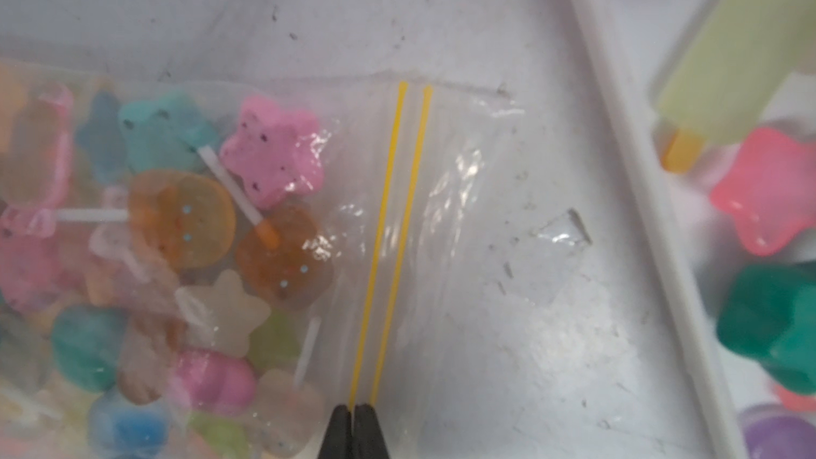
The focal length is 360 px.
(1) how far from the ziploc bag located at column 145, row 269 are the gripper tips right now
Solution: 6.5 cm.
(2) Is the white tray located at column 636, row 25 to the gripper's left or to its right?
Solution: Right.
(3) How deep is the white tray located at column 636, row 25 relative to the fingertips, in the gripper's pointing direction?
Solution: 1.6 cm.
